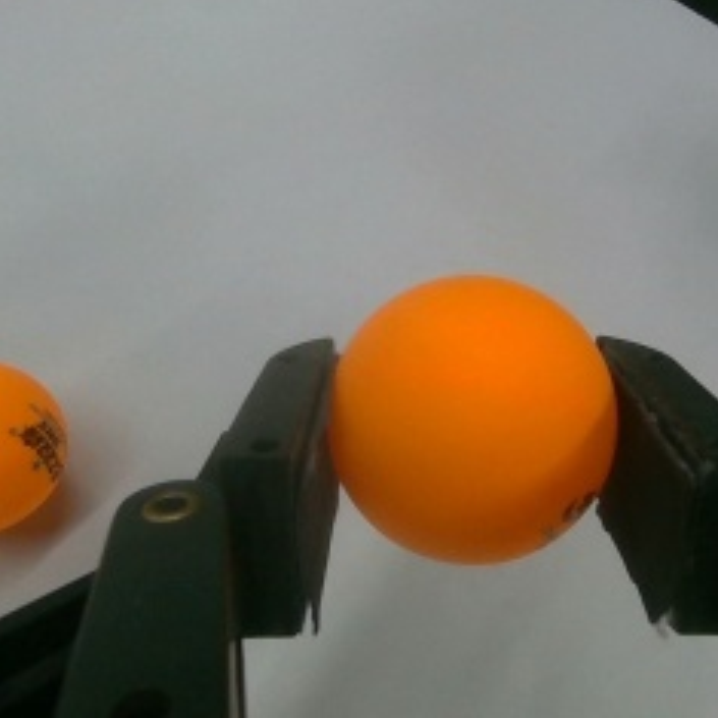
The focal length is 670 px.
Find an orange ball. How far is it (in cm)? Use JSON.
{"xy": [475, 395], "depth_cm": 7.0}
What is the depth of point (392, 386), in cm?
7.4
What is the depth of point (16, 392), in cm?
14.8
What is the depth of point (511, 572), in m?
0.192
